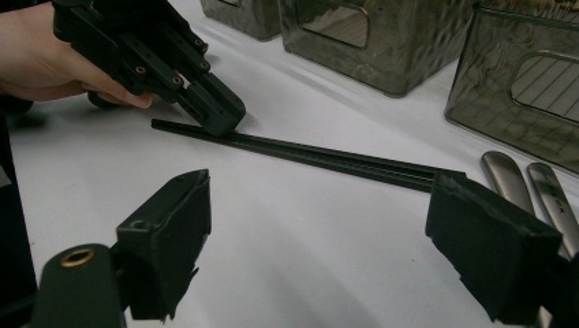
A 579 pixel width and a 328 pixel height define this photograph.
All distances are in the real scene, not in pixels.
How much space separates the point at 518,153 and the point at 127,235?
0.707 feet

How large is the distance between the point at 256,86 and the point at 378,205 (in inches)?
6.49

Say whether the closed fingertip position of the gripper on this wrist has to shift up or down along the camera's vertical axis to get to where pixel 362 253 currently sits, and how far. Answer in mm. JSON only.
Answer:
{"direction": "down", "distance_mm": 38}

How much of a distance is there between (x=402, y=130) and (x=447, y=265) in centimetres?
10.0

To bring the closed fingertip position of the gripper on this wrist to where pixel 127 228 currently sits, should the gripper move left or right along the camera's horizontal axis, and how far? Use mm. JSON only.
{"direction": "left", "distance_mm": 43}

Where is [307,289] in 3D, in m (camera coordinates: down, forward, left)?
(0.061, 0.145, -0.010)

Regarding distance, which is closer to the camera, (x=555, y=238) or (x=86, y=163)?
(x=555, y=238)

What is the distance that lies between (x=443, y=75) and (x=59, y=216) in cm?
31.0

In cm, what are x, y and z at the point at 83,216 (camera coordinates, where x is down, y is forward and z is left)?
(3.4, 19.5, 13.6)

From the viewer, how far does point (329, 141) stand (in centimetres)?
21.4

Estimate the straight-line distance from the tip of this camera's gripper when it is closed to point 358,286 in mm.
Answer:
64

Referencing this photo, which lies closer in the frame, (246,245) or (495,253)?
(495,253)

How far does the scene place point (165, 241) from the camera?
0.211ft

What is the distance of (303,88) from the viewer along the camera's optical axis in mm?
265

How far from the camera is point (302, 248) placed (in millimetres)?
160

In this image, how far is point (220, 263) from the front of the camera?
0.527 feet

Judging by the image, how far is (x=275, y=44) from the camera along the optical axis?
33.1 centimetres

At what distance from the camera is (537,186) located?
6.36 inches

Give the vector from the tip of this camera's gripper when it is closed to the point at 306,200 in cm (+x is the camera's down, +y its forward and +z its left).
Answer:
(1.3, 6.9, -0.2)

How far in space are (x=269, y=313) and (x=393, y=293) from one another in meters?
0.06

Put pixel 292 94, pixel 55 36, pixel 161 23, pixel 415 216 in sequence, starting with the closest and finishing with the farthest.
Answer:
pixel 415 216, pixel 55 36, pixel 161 23, pixel 292 94

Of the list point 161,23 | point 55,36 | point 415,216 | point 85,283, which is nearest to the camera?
point 85,283

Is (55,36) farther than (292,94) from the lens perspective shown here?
No

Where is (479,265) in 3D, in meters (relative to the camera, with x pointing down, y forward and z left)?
(0.026, 0.076, -0.049)

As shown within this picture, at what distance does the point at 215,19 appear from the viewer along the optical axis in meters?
0.41

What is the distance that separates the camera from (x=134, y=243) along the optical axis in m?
0.06
